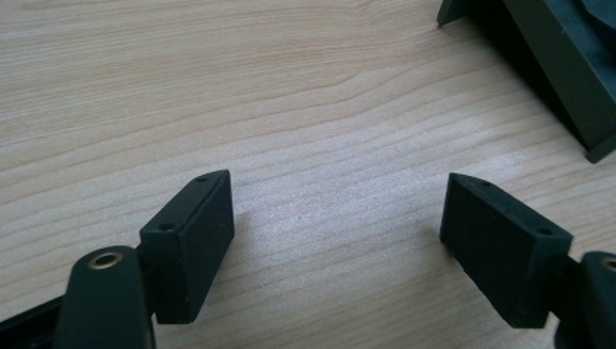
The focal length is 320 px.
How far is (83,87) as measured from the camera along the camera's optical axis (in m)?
0.14

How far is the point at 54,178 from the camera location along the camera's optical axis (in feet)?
0.38

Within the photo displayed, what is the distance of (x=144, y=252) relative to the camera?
6.3cm

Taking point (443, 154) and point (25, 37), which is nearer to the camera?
point (443, 154)

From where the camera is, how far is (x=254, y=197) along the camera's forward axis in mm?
112

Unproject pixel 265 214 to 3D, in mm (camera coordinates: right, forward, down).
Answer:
(-14, 109, 14)

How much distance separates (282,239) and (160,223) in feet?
0.16

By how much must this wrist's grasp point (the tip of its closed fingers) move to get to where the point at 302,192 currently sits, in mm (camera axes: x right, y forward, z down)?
(-12, 1, 0)

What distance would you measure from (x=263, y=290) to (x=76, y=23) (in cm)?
16.3

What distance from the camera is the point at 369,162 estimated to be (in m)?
0.12

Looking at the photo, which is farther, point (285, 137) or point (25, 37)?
point (25, 37)

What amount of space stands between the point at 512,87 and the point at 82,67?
0.637ft

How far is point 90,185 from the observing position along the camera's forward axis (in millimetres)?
113

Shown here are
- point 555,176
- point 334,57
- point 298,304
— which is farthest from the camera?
point 334,57

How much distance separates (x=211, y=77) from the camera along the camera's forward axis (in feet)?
0.46

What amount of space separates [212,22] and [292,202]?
0.353 ft

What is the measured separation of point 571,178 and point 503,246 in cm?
7.6

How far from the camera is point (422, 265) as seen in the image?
0.333 ft

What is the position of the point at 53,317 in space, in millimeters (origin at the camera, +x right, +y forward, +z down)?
(-47, 58, 27)

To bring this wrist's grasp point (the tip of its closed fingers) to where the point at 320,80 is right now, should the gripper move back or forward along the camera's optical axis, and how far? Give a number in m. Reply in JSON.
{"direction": "forward", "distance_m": 0.027}

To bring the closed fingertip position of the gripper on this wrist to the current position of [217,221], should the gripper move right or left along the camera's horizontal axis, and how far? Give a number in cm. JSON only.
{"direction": "left", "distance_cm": 3.3}

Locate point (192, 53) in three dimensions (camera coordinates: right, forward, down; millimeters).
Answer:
(-54, 147, -57)

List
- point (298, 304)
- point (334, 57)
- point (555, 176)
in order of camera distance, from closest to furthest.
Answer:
point (298, 304), point (555, 176), point (334, 57)

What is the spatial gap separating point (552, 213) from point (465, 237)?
5.5cm

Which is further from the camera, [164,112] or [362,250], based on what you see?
[164,112]

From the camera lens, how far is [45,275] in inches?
3.85

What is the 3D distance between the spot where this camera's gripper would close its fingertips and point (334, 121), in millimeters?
33
